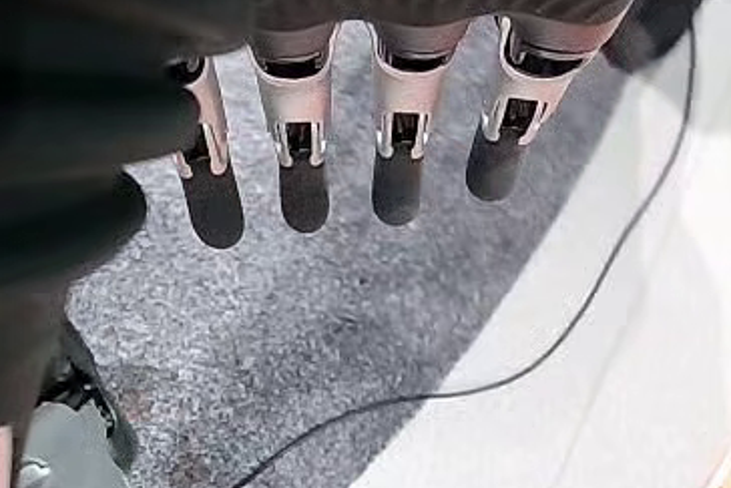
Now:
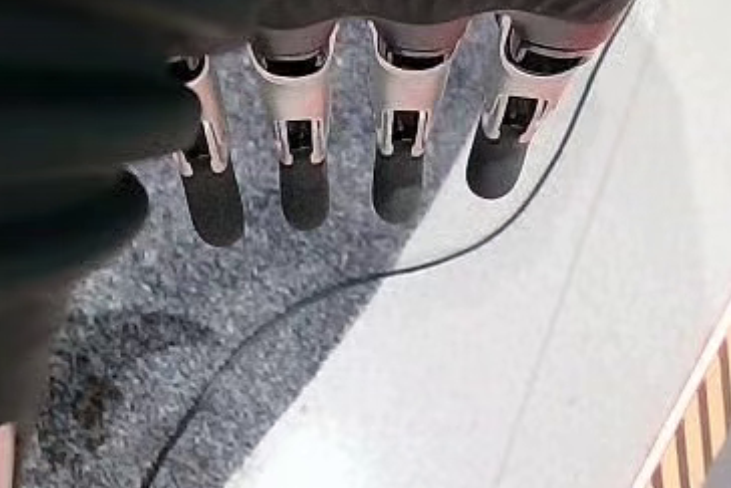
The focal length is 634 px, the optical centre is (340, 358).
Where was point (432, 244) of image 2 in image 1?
[471, 376]
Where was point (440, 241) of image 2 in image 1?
[477, 375]
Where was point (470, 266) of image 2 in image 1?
[501, 396]
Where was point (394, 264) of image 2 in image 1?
[438, 388]
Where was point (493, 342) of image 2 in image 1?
[514, 464]
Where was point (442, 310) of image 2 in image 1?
[474, 431]
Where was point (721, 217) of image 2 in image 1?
[723, 379]
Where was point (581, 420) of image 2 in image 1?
out of view
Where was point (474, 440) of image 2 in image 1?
out of view
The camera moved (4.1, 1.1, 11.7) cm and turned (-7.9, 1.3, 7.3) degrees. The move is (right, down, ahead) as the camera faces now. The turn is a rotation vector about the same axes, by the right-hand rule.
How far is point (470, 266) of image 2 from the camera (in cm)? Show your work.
Same point in image 1: (501, 396)
Lens distortion: small
Without the rotation = (501, 396) rotated by (7.9, -1.3, -7.3) degrees = (484, 289)
Disparity in y = 289 − 266 = 23 px
Pixels from centre = 289 − 358 = -69 px
Depth = (focal length × move down − pixels from centre × move ahead) ÷ disparity = (634 × 1.1 − (-69) × 11.7) ÷ 23 = (697.4 − (-807.3)) ÷ 23 = 1504.7 ÷ 23 = 65.4 cm
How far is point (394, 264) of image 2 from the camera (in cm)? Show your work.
Same point in image 1: (438, 388)
Lens distortion: small
Without the rotation = (438, 388) rotated by (7.9, -1.3, -7.3) degrees = (421, 289)
Disparity in x = 421 − 394 = 27 px
Pixels from centre = 421 − 340 = 81 px
Depth = (focal length × move right − pixels from centre × move ahead) ÷ disparity = (634 × 4.1 − 81 × 11.7) ÷ 27 = (2599.4 − 947.7) ÷ 27 = 1651.7 ÷ 27 = 61.2 cm
